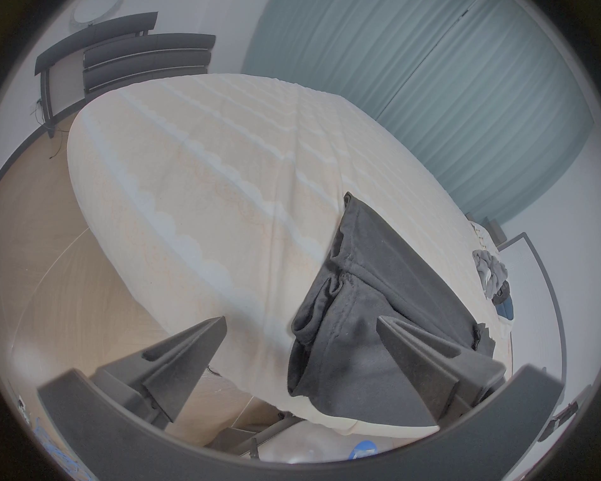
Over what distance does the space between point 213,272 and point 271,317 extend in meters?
0.05

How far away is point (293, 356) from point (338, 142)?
0.37 meters

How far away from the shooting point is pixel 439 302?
185mm

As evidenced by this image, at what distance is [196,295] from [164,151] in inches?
5.90

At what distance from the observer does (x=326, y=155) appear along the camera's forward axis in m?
0.25

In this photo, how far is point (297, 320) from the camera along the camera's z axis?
11.0cm

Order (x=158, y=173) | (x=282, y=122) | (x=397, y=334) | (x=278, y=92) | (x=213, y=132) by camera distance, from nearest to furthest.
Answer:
(x=397, y=334) → (x=158, y=173) → (x=213, y=132) → (x=282, y=122) → (x=278, y=92)

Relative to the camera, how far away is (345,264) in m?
0.14

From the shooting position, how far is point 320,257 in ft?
0.49

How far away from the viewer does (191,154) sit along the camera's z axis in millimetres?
138

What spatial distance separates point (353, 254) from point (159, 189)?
0.18 meters

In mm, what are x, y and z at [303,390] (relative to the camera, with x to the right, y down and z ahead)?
(2, 104, 89)

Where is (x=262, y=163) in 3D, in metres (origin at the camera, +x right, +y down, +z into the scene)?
(-0.043, -0.088, 0.174)

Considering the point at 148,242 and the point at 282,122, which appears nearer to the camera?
the point at 148,242

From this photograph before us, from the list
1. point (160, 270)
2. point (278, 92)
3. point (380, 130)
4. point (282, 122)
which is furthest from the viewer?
point (380, 130)

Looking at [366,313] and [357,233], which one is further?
[357,233]

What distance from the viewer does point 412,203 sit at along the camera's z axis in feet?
1.15

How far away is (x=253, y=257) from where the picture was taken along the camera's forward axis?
121 mm

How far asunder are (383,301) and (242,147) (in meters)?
0.22

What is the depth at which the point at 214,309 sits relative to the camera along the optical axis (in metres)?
0.10

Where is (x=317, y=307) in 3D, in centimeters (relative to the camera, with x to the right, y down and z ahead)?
(1.3, 4.9, 11.7)

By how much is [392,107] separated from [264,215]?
1.67 m

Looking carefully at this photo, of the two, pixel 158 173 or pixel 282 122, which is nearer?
pixel 158 173
